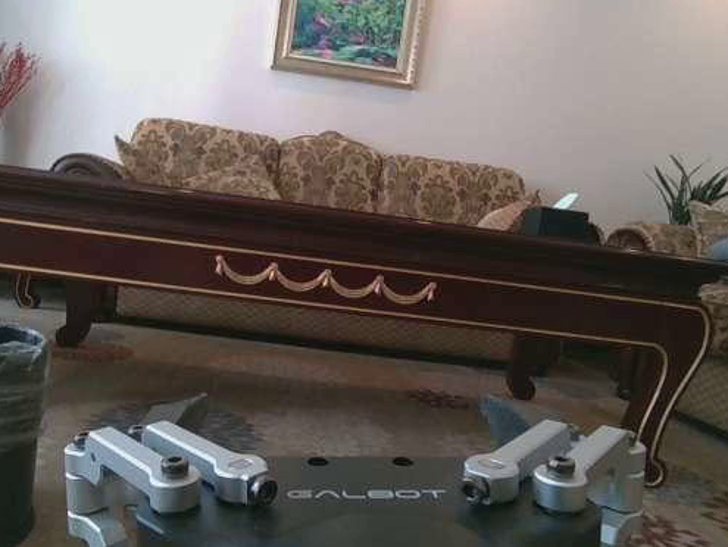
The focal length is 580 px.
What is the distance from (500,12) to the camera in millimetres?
3295

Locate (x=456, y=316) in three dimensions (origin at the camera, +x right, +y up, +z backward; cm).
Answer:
(18.9, -9.0, -120.8)

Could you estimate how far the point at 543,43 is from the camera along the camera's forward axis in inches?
131.25

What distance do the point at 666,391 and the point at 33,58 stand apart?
3.314 m

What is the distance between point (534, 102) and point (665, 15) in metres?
0.911

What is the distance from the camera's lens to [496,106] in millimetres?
3323

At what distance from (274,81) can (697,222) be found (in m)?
2.164

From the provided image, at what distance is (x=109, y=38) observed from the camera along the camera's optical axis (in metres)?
3.039

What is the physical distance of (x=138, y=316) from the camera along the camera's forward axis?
2.259m

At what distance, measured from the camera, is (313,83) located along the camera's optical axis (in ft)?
10.484

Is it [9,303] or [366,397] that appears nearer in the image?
[366,397]

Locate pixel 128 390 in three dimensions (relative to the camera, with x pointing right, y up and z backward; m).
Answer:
(-0.603, -0.301, -1.430)

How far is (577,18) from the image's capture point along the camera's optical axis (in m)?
3.350

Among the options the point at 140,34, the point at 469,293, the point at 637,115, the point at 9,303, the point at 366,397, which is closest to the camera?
the point at 469,293

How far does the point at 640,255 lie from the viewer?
47.62 inches

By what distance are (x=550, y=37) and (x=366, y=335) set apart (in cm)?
213.5

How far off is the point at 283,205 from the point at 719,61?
3409mm

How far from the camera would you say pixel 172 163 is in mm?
2798

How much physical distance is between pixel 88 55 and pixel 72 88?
205 mm

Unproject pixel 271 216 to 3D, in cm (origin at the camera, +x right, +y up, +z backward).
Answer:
(-18.5, 11.2, -113.6)

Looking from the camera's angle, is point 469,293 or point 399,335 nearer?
point 469,293

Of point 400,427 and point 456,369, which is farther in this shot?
point 456,369

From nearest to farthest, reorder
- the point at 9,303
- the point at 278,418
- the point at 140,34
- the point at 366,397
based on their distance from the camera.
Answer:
1. the point at 278,418
2. the point at 366,397
3. the point at 9,303
4. the point at 140,34
